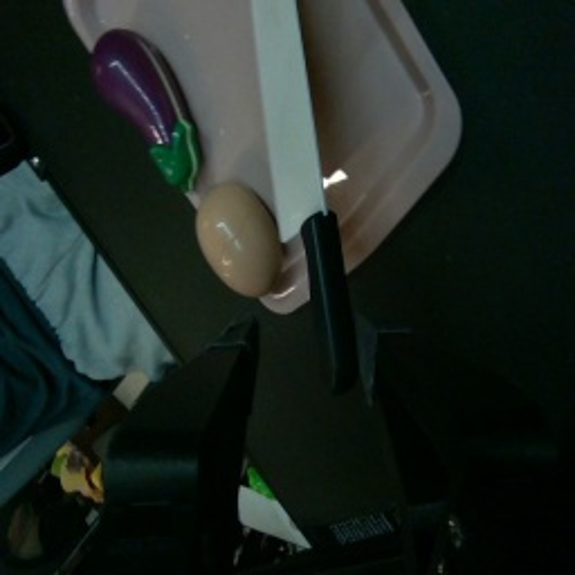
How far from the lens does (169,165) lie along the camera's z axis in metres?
0.22

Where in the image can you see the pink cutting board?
(380, 79)

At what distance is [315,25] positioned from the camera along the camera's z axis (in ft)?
0.54

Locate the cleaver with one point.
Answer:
(288, 115)

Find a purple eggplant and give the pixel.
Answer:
[140,102]
